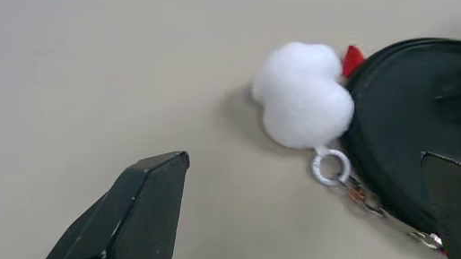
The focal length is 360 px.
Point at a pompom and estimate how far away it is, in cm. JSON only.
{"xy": [302, 95], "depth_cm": 19.1}
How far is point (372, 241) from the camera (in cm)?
17.8
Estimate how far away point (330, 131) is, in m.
0.199
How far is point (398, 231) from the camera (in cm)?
18.3
